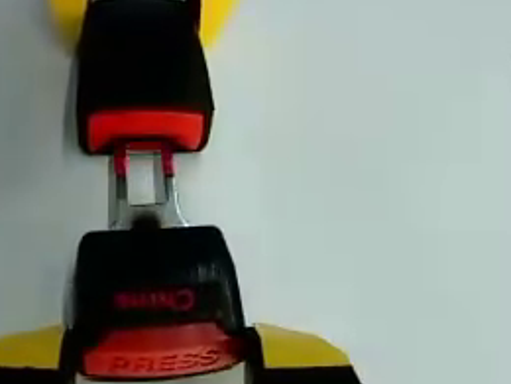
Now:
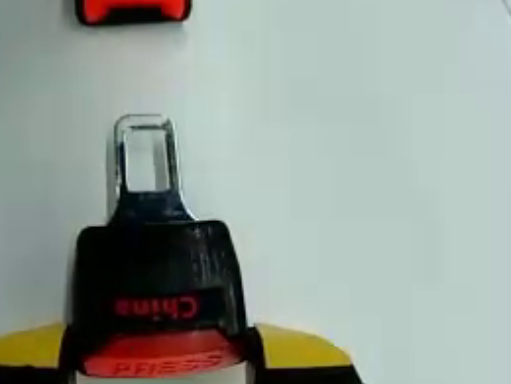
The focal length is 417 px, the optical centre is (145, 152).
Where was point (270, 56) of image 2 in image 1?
[294, 180]
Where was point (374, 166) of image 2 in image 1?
[397, 300]
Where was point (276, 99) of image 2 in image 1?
[299, 234]
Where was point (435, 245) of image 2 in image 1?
[451, 373]
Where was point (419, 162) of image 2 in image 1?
[442, 287]
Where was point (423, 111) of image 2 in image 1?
[449, 227]
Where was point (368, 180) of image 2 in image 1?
[390, 317]
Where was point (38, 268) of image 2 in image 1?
out of view
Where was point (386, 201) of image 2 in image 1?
[406, 337]
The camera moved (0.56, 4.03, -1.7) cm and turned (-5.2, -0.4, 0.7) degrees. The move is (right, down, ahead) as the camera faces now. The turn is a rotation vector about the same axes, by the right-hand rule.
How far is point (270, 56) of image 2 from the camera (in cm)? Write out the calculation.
In image 1: (294, 180)
Lens distortion: too large to triangulate
Estimated depth ≈ 18.3 cm
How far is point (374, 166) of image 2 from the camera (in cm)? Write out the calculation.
In image 1: (397, 300)
Lens distortion: too large to triangulate
Estimated depth ≈ 16.1 cm
